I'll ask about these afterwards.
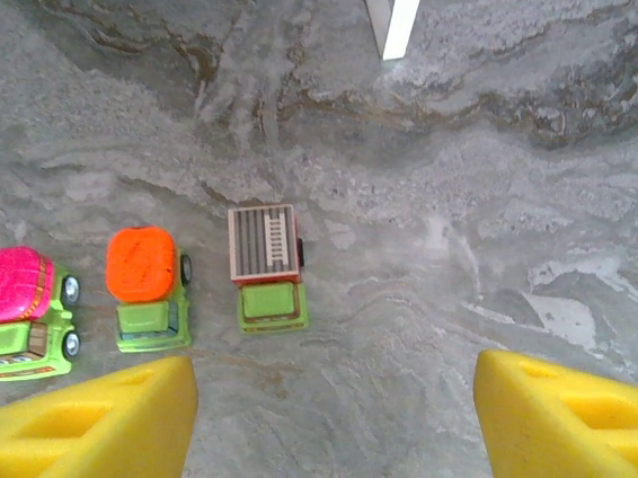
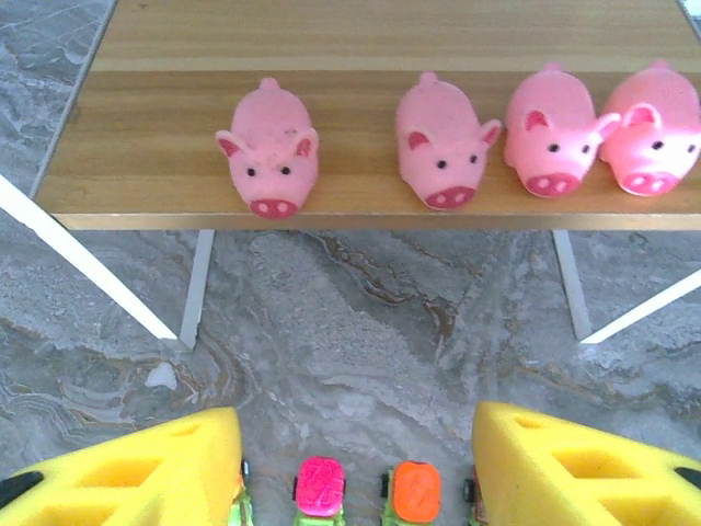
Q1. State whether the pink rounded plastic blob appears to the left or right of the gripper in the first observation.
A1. left

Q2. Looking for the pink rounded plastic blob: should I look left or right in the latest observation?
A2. right

